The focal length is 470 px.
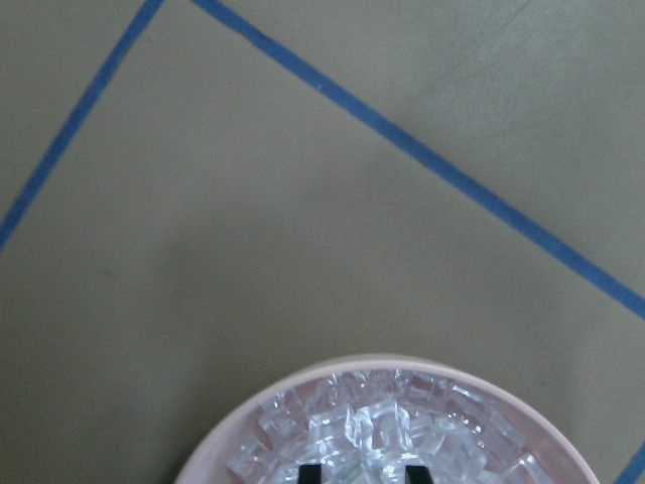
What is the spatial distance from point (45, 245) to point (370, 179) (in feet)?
0.689

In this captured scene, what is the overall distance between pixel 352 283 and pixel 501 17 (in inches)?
7.18

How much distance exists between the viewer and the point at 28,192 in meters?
0.296

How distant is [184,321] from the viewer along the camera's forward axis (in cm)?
29.4

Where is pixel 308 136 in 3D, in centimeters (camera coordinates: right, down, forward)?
(-0.9, -6.4, 28.6)

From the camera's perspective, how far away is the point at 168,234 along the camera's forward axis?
293 mm

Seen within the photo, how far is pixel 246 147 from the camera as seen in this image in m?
0.288

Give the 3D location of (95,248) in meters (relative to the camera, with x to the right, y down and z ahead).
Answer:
(-0.145, 0.005, 0.295)

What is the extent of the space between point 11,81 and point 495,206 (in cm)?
31.2

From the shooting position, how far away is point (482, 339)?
285 mm

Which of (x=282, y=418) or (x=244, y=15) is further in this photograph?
(x=244, y=15)

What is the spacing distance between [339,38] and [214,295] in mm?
176

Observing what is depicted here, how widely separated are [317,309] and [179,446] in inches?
4.93

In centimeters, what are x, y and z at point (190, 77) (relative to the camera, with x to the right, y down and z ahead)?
(-8.2, -10.1, 28.8)

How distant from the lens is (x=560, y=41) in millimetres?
275

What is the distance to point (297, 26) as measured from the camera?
0.283m

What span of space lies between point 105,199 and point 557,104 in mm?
283

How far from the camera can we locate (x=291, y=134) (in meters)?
0.286

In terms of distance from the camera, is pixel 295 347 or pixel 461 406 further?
pixel 295 347

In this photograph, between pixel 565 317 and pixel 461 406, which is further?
pixel 565 317

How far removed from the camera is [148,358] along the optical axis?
0.296m
